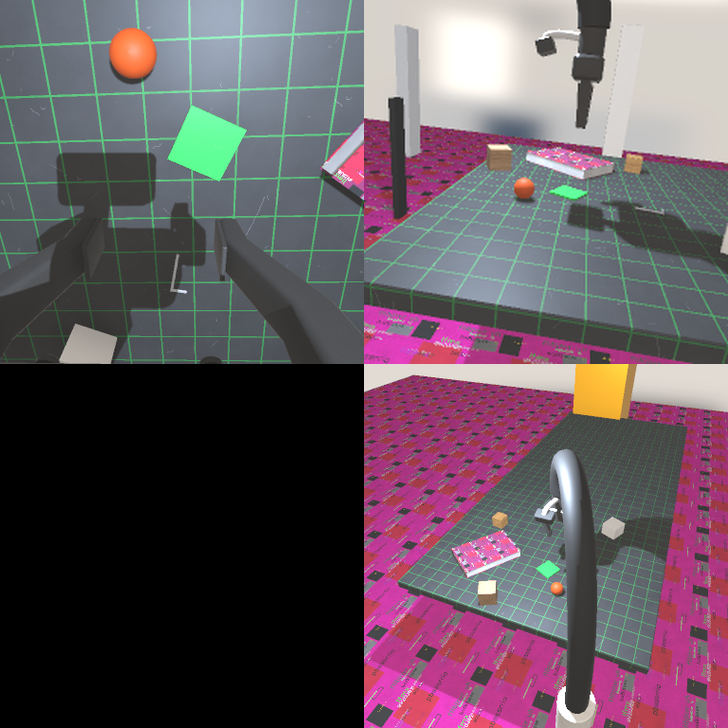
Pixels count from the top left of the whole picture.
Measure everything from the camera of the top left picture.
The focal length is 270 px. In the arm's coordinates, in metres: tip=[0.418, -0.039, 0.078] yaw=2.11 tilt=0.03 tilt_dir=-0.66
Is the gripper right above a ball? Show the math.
Ball: at (133, 53)
Where the gripper would land: (172, 153)
Offset right in the picture ≈ -0.029 m
Offset up in the picture ≈ 0.091 m
Picture right, in the arm's axes = (cos(yaw), sin(yaw)) = (cos(2.11), sin(2.11)) = (-0.513, 0.858)
Picture up, in the arm's axes = (-sin(yaw), cos(yaw)) = (-0.858, -0.513)
Move = offset right × picture right + offset up × picture up = -0.029 × (-0.513, 0.858) + 0.091 × (-0.858, -0.513) = (-0.063, -0.072) m
New position = tip + move = (0.418, -0.039) + (-0.063, -0.072) = (0.355, -0.111) m
Length of the move = √((-0.063)² + (-0.072)²) = 0.096 m
Lined up (within 0.02 m)? 0.096 ≥ 0.02, so no
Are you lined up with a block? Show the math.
Block: at (89, 347)
Where the gripper would land: (172, 153)
Offset right in the picture ≈ -0.105 m
Offset up in the picture ≈ -0.251 m
Picture right, in the arm's axes = (cos(yaw), sin(yaw)) = (cos(2.11), sin(2.11)) = (-0.513, 0.858)
Picture up, in the arm's axes = (-sin(yaw), cos(yaw)) = (-0.858, -0.513)
Move = offset right × picture right + offset up × picture up = -0.105 × (-0.513, 0.858) + (-0.251) × (-0.858, -0.513) = (0.269, 0.039) m
New position = tip + move = (0.418, -0.039) + (0.269, 0.039) = (0.687, 0.000) m
Length of the move = √(0.269² + 0.039²) = 0.272 m
Lined up (within 0.02 m)? 0.272 ≥ 0.02, so no
